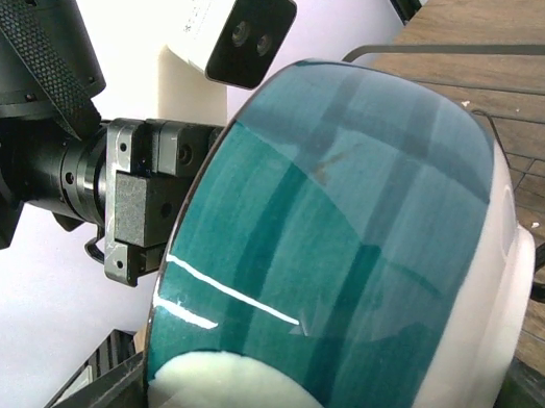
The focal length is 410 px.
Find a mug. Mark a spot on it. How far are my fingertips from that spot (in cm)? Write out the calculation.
Where the fingertips would meet: pixel (323, 373), depth ≈ 9.5 cm
Mug: pixel (347, 269), depth ≈ 6.6 cm
Ahead = object depth − fingertip depth = 6.6 − 9.5 = -2.9 cm
Right of the fingertips ≈ 0.3 cm
Down from the fingertips ≈ -2.8 cm
Total distance = √(ahead² + right² + down²) = √((-2.9)² + 0.3² + (-2.8)²) = 4.0 cm
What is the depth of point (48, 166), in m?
0.198
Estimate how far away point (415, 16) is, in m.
0.610
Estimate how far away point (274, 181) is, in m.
0.070
